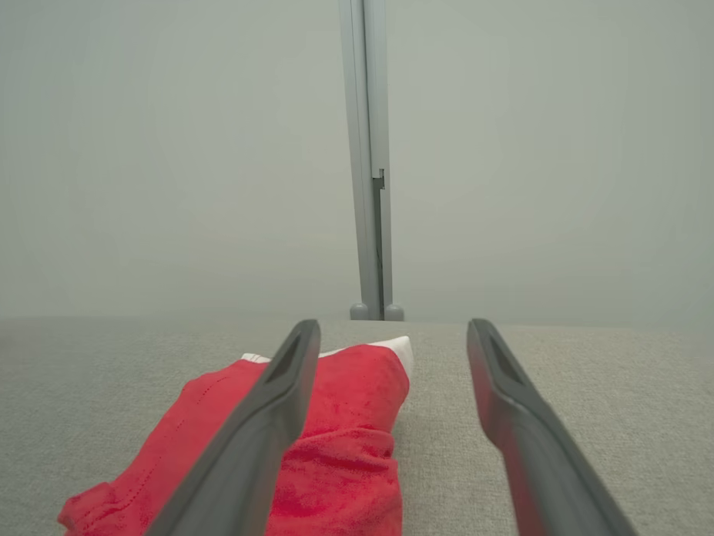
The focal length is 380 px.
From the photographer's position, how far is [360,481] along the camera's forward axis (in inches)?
6.53

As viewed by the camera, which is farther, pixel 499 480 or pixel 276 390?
pixel 499 480

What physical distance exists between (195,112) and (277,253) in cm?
28.1

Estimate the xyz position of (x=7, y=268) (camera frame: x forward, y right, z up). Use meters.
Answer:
(0.912, -0.805, -0.001)

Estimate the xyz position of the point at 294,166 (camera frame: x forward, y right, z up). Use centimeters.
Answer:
(70.5, -11.1, 17.9)

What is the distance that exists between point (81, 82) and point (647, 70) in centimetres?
94.0

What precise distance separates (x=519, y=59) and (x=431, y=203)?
0.251 meters

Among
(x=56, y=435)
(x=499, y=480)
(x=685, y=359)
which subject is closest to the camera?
(x=499, y=480)

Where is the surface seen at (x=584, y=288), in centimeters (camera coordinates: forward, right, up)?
(66.3, 41.6, -3.7)

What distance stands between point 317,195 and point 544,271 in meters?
0.436

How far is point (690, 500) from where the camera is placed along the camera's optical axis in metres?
0.186

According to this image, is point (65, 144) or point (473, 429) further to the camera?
point (65, 144)

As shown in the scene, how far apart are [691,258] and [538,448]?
0.768 m

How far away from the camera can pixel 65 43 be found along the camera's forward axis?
706 mm

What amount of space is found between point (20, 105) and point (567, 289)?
3.556 ft

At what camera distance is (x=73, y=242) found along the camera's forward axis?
85.2 centimetres

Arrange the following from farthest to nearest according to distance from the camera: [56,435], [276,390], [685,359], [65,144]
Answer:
[65,144] → [685,359] → [56,435] → [276,390]

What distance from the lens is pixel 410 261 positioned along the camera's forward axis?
2.358ft

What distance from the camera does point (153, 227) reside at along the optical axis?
802 millimetres

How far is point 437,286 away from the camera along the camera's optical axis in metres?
0.724

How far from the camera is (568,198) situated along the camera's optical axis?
621mm

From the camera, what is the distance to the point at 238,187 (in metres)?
0.737

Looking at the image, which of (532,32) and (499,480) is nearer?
(499,480)
